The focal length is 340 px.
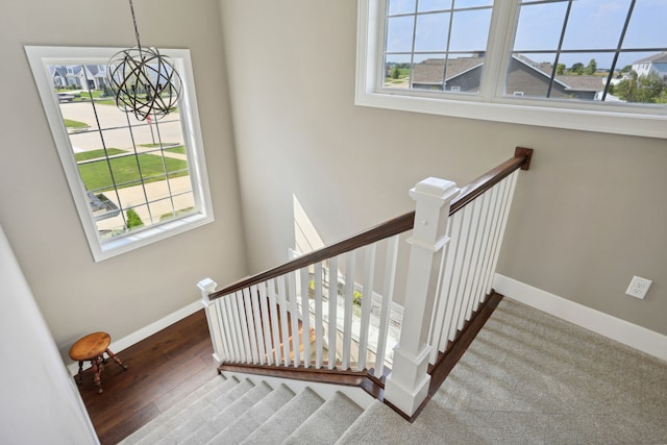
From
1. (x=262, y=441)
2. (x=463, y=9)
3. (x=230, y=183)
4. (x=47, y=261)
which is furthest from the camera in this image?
(x=230, y=183)

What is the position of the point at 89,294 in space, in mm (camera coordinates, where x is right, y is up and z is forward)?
(-2460, -724, 3455)

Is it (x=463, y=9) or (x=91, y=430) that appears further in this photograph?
(x=91, y=430)

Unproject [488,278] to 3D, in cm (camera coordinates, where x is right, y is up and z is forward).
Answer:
(97, -35, 214)

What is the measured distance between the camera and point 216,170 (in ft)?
13.3

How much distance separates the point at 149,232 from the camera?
12.4ft

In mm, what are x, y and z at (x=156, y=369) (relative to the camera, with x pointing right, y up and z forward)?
(-1878, -1562, 3648)

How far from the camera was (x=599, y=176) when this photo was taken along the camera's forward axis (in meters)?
1.79

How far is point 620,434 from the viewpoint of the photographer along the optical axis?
1425mm

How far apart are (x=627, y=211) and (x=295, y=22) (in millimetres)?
2718

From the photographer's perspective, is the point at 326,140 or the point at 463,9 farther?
the point at 326,140

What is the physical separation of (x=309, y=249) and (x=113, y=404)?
7.77 ft

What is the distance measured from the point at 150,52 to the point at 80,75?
947 mm

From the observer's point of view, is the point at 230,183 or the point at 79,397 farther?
the point at 230,183

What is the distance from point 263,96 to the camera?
3.48 metres

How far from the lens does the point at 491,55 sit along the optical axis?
6.81ft

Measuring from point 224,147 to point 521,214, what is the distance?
3.21m

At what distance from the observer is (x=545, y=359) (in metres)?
1.80

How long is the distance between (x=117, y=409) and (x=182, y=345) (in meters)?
0.85

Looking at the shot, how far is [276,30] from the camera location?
3084 mm

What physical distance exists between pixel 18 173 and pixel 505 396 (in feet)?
12.3

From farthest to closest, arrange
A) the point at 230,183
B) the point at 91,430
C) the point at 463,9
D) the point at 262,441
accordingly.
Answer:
the point at 230,183
the point at 91,430
the point at 463,9
the point at 262,441

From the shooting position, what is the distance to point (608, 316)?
1.95 meters
